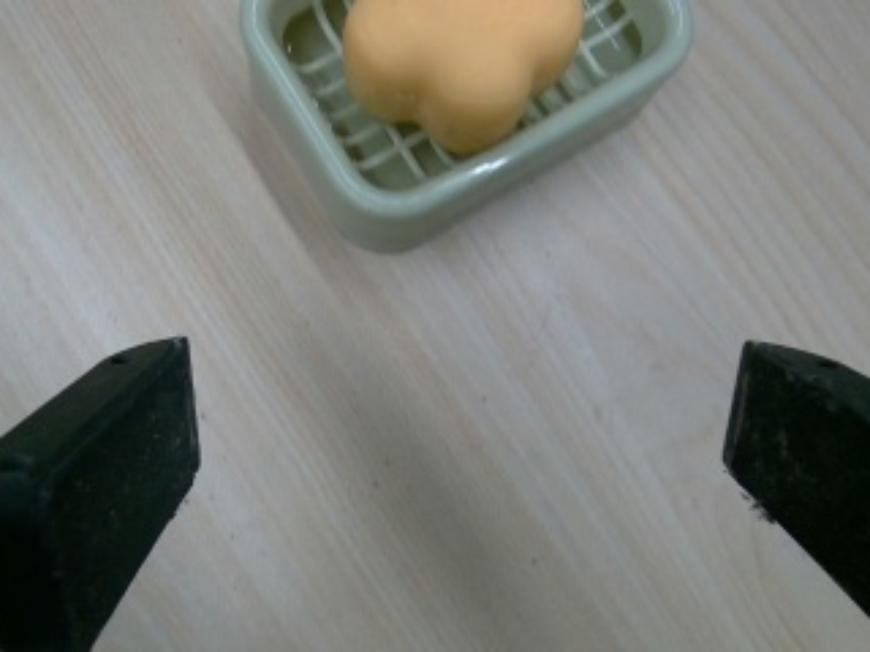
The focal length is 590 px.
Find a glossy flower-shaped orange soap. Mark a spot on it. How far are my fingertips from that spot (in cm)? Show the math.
Where the fingertips would meet: pixel (456, 360), depth ≈ 11.2 cm
Glossy flower-shaped orange soap: pixel (452, 61), depth ≈ 14.7 cm
Forward = object depth - fingertip depth = 14.7 - 11.2 = 3.5 cm
Right of the fingertips ≈ 0.2 cm
Down from the fingertips ≈ -7.3 cm
Distance = √(forward² + right² + down²) = √(3.5² + 0.2² + (-7.3)²) = 8.1 cm
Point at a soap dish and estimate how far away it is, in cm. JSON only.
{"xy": [379, 158], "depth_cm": 17.8}
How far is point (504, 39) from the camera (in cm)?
14.9
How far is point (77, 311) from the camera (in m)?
0.18
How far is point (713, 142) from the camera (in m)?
0.21
